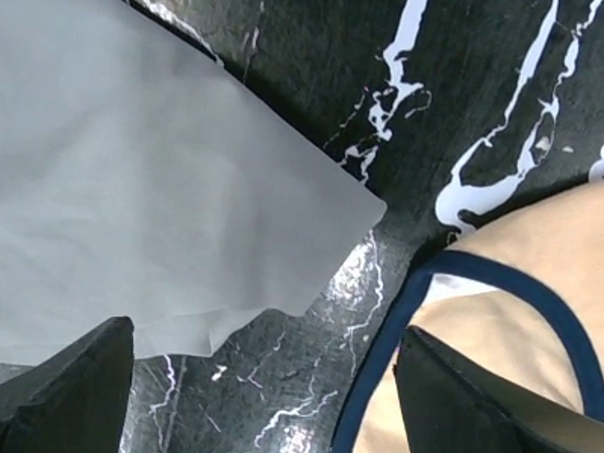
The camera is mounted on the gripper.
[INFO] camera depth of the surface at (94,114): 19.2 centimeters.
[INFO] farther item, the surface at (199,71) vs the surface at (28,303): The surface at (28,303).
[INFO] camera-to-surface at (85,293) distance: 21.6 centimeters.
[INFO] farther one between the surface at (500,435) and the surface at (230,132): The surface at (230,132).
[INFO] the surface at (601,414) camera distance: 20.1 centimeters.
